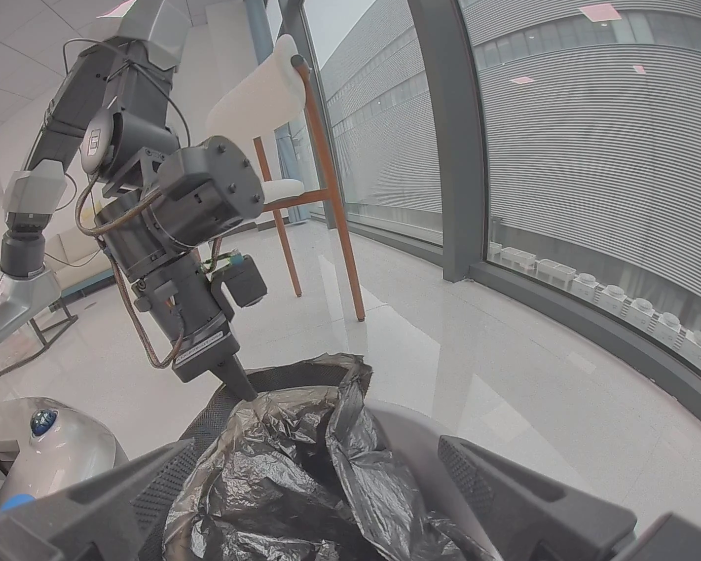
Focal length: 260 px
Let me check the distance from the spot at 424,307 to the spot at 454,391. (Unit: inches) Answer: 13.7 inches
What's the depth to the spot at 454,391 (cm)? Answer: 48.7 centimeters
